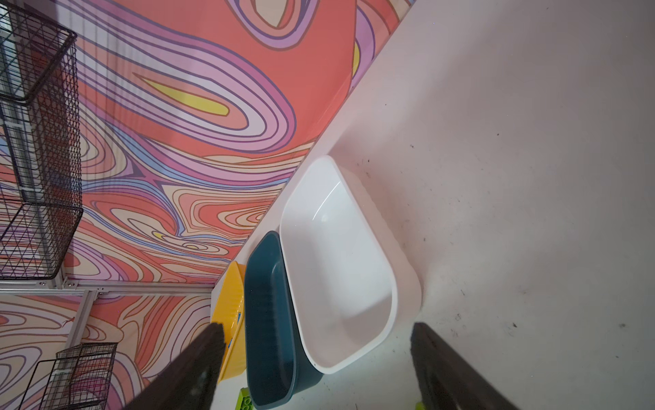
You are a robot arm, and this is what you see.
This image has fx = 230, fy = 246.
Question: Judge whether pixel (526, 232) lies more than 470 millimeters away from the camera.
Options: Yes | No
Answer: No

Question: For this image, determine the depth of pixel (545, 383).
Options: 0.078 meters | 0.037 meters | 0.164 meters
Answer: 0.164 meters

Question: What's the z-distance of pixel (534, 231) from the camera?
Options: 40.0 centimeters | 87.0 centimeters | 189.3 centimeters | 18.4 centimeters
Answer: 18.4 centimeters

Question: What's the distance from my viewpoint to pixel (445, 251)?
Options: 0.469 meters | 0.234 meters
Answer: 0.234 meters

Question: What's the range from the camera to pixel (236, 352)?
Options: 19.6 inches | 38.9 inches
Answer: 19.6 inches

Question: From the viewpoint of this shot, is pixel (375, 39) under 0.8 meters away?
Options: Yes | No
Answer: Yes

